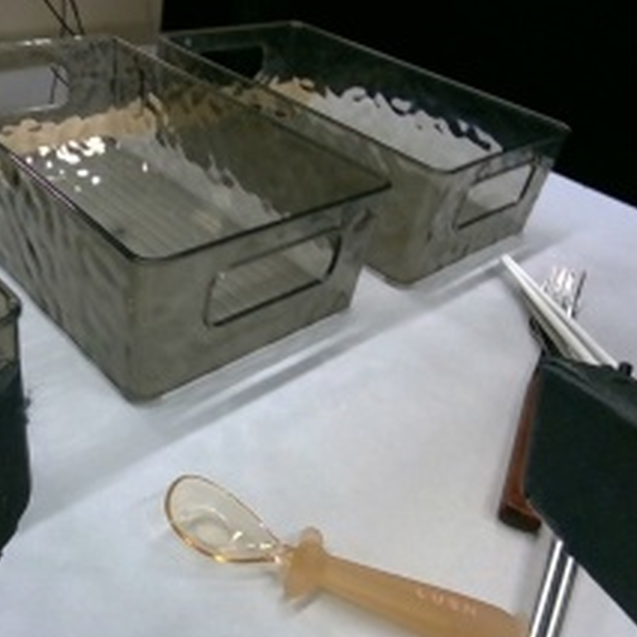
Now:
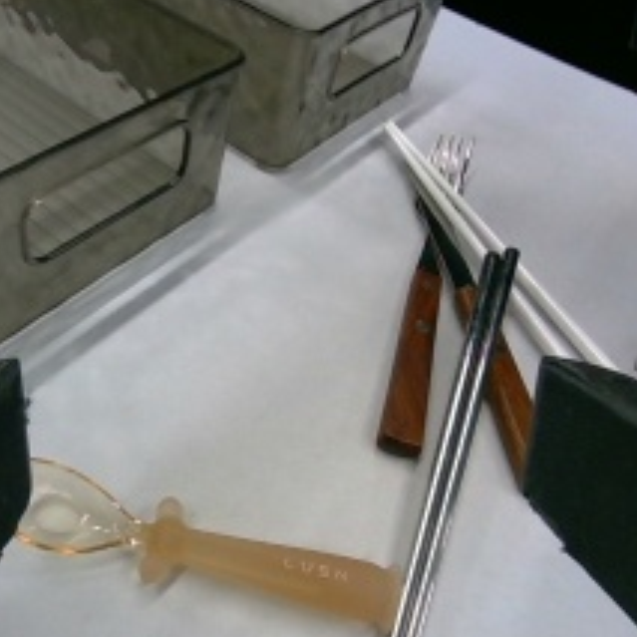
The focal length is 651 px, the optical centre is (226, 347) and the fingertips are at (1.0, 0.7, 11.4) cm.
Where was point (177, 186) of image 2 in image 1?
[324, 284]
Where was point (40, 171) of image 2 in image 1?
[228, 250]
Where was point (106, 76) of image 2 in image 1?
[262, 201]
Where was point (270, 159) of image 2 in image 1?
[398, 276]
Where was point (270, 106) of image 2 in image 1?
[403, 232]
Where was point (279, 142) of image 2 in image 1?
[407, 262]
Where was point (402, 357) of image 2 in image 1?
[521, 444]
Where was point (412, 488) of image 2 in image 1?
[533, 558]
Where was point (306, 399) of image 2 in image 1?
[431, 470]
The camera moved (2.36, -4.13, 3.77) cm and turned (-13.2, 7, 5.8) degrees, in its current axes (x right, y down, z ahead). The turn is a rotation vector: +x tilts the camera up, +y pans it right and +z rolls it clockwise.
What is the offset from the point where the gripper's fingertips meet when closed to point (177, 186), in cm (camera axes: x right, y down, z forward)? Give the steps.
Match in image 1: (324, 284)
Lens distortion: small
With the camera's turn undone = (324, 284) rotated by (13.2, -7, -5.8) degrees = (232, 122)
Shift in y = 122 - 186 = -64 px
Pixels from centre = 122 - 347 = -225 px
Depth = (focal length × move down - pixels from centre × move ahead) / shift = (651 × (-4.13) - (-225) × 3.77) / (-64) = (-2688.63 - (-848.25)) / (-64) = -1840.38 / (-64) = 28.8 cm
Right of the camera = (x - centre x) × depth / focal length = (177 - 226) × 28.8 / 651 = -2.2 cm
Down from the camera = (y - centre y) × depth / focal length = (186 - 347) × 28.8 / 651 = -7.1 cm
From the fingertips = (right, down, depth) - fingertips = (-2.2, -7.1, 28.8) - (1.0, 0.7, 11.4) = (-3.2, -7.8, 17.4) cm
Is that point where the fingertips would close? no
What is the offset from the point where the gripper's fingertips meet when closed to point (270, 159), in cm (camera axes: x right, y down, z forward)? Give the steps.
Match in image 1: (398, 276)
Lens distortion: small
With the camera's turn undone = (398, 276) rotated by (13.2, -7, -5.8) degrees = (306, 107)
Shift in y = 107 - 159 = -52 px
Pixels from centre = 107 - 347 = -240 px
Depth = (focal length × move down - pixels from centre × move ahead) / shift = (651 × (-4.13) - (-240) × 3.77) / (-52) = (-2688.63 - (-904.8)) / (-52) = -1783.83 / (-52) = 34.3 cm
Right of the camera = (x - centre x) × depth / focal length = (270 - 226) × 34.3 / 651 = 2.3 cm
Down from the camera = (y - centre y) × depth / focal length = (159 - 347) × 34.3 / 651 = -9.9 cm
From the fingertips = (right, down, depth) - fingertips = (2.3, -9.9, 34.3) - (1.0, 0.7, 11.4) = (1.3, -10.6, 22.9) cm
Is that point where the fingertips would close? no
